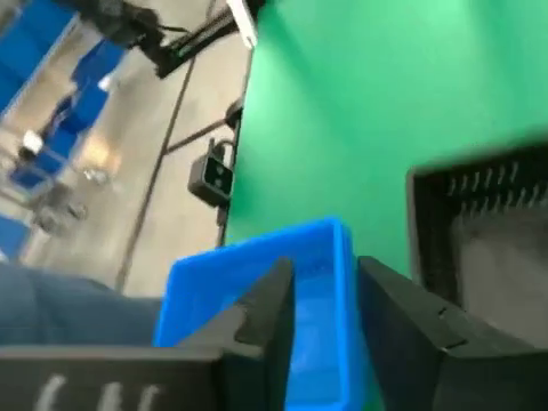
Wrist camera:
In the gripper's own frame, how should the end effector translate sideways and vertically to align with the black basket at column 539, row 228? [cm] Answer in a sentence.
The alignment correction needed for the black basket at column 539, row 228 in the gripper's frame is 14.2 centimeters right and 3.5 centimeters down.
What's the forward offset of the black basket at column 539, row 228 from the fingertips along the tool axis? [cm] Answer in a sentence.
Along the gripper's pointing direction, the black basket at column 539, row 228 lies ahead of the fingertips by 11.1 centimeters.
